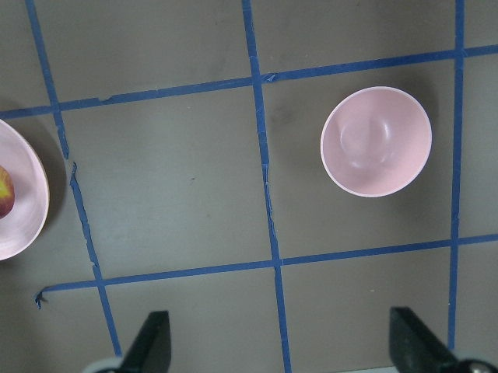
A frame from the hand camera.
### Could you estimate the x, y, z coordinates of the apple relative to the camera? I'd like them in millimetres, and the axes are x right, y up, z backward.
[-293, -12, -436]

